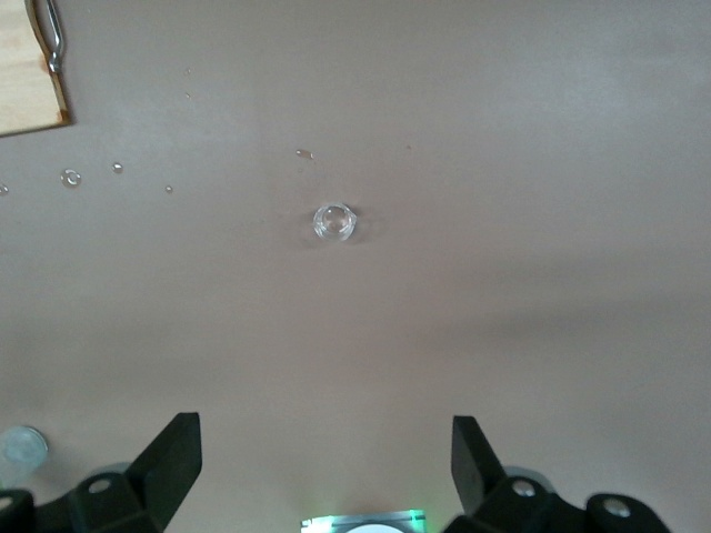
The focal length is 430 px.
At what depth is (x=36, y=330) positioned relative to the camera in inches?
24.01

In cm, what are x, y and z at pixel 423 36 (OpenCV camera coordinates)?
(8.1, -28.8, 53.0)

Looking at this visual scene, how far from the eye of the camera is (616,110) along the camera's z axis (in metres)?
0.549

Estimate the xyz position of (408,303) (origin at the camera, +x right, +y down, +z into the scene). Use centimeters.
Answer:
(7.0, 5.0, 60.3)

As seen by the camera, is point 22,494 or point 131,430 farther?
point 131,430

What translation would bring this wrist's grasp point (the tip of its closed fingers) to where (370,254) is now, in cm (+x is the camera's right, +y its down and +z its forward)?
(2.8, -7.8, 42.4)

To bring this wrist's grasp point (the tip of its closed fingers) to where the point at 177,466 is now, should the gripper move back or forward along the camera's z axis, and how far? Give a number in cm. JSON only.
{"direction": "back", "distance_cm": 3.3}

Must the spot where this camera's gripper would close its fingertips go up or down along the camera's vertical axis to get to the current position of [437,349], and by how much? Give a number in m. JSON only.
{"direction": "down", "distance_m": 0.057}

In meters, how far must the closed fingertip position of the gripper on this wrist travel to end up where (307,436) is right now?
0.526

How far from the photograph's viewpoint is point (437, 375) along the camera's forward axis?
0.627 m

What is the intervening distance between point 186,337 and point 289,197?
0.251m

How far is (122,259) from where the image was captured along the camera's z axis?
1.930 ft

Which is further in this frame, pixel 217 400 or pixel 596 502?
pixel 217 400

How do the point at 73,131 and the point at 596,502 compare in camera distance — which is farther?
the point at 73,131

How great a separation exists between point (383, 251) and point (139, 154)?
13.62 inches

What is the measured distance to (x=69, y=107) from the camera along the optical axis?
54.5 centimetres

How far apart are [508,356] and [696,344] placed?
27.3cm

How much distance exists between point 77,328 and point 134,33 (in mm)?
405

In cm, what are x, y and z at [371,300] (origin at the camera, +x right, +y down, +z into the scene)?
(1.9, 4.5, 60.2)

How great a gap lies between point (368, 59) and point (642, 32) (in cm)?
34.3

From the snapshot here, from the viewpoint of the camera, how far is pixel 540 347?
61.8cm

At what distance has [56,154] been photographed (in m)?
0.558

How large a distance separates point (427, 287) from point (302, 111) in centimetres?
28.5

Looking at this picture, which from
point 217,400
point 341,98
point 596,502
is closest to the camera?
point 596,502

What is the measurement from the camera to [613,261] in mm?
591

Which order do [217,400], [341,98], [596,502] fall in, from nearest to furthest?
[596,502] → [341,98] → [217,400]

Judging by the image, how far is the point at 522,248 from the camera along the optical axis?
587 mm
